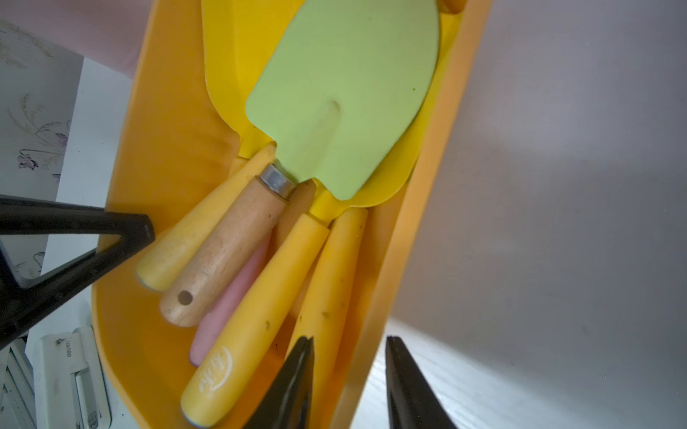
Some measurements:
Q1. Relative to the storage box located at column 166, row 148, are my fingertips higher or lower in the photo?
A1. lower

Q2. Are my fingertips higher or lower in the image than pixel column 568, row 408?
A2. higher

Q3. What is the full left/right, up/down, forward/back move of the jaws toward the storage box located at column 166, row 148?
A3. left by 0.112 meters, up by 0.055 meters, forward by 0.088 meters

